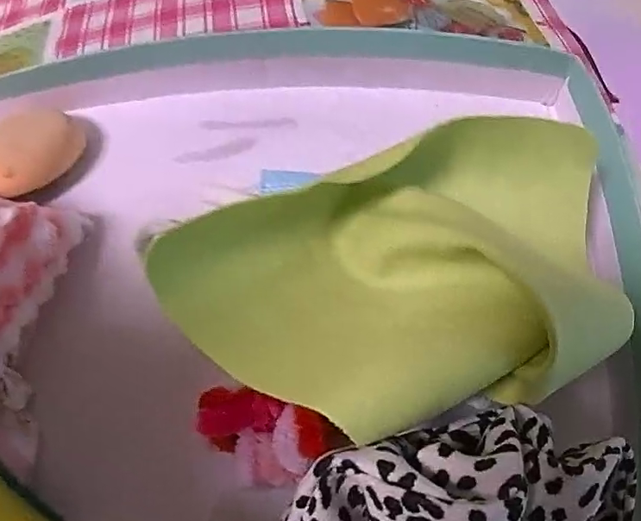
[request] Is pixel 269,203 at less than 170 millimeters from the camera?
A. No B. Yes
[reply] B. Yes
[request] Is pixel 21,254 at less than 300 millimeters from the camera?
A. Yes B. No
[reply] A. Yes
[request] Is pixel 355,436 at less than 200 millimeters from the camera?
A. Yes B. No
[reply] A. Yes
